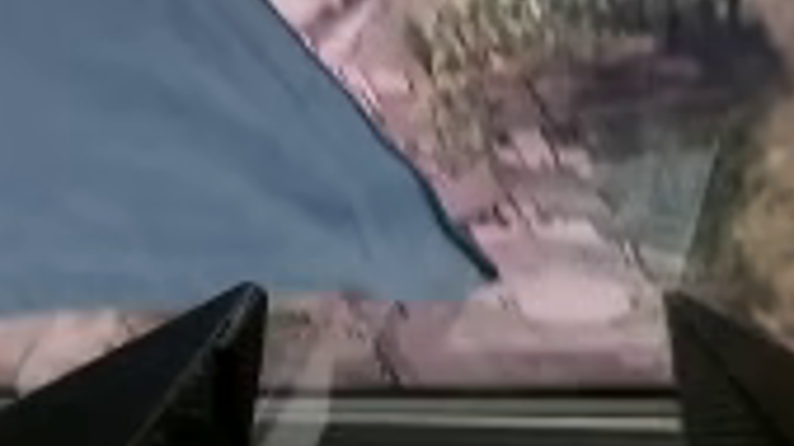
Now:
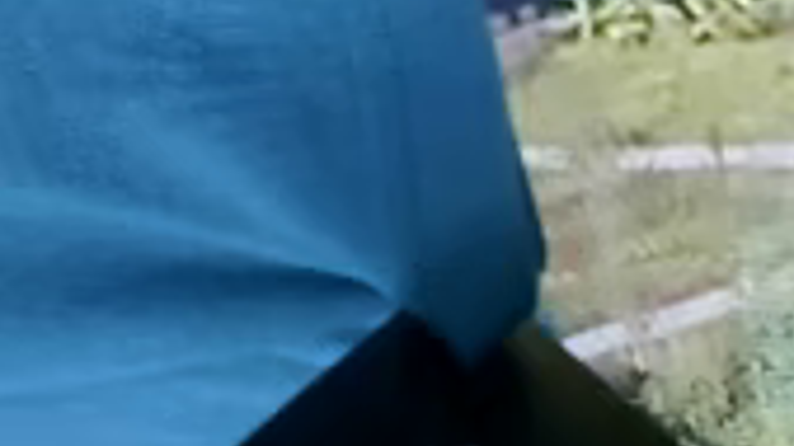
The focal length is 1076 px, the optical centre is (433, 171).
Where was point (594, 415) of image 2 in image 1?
on the gripper
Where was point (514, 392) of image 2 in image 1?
on the gripper
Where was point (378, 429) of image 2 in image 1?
on the gripper
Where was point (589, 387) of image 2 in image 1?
on the gripper
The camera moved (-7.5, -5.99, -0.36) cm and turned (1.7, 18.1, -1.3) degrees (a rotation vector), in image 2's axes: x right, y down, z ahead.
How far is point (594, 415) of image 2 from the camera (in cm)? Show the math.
In image 1: it moves with the camera, so can't triangulate
Depth by eye ≈ 11.7 cm
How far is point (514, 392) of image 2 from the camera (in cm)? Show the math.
In image 1: it moves with the camera, so can't triangulate
Depth by eye ≈ 12.6 cm
